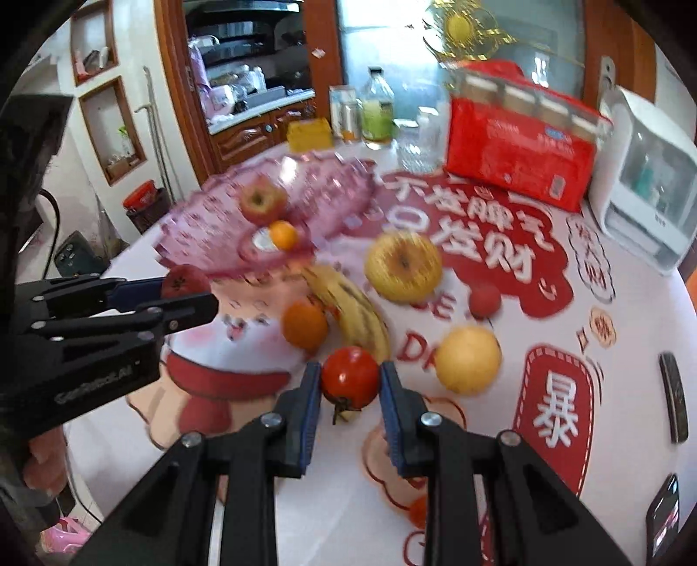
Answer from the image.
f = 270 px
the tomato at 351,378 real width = 2.6 centimetres
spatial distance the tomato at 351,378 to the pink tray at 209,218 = 33.3 centimetres
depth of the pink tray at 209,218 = 32.7 centimetres
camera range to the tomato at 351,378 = 10.2 centimetres
